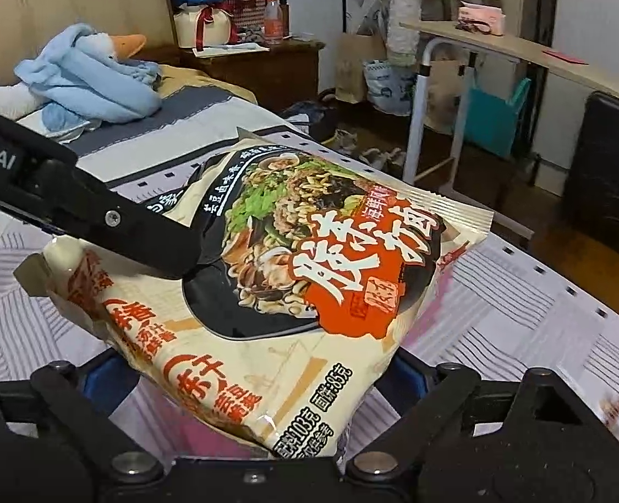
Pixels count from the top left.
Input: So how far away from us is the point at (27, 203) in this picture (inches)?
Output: ~3.7 inches.
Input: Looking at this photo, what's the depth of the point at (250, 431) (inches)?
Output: ~3.8 inches.
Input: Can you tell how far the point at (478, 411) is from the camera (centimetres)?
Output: ~8.5 centimetres.
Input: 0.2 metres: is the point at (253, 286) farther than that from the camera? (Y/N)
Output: N.
